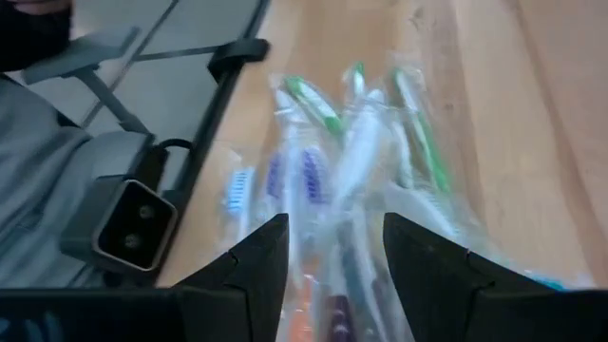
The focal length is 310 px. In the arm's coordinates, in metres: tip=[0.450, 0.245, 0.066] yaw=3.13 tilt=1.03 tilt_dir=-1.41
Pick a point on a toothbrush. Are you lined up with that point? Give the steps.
Toothbrush: pixel (243, 177)
Going straight down, the gripper lands at: (356, 268)
Gap right in the image ≈ -0.060 m
Gap up in the image ≈ 0.056 m
Image right, in the arm's axes = (cos(yaw), sin(yaw)) = (cos(3.13), sin(3.13)) = (-1.000, 0.012)
Image up, in the arm's axes = (-sin(yaw), cos(yaw)) = (-0.012, -1.000)
Move = gap right × image right + gap up × image up = -0.060 × (-1.000, 0.012) + 0.056 × (-0.012, -1.000) = (0.059, -0.057) m
Goal = tip + move = (0.450, 0.245) + (0.059, -0.057) = (0.509, 0.188) m
Length of the move = √(0.059² + (-0.057)²) = 0.082 m
Lined up (within 0.02 m)? 0.082 ≥ 0.02, so no
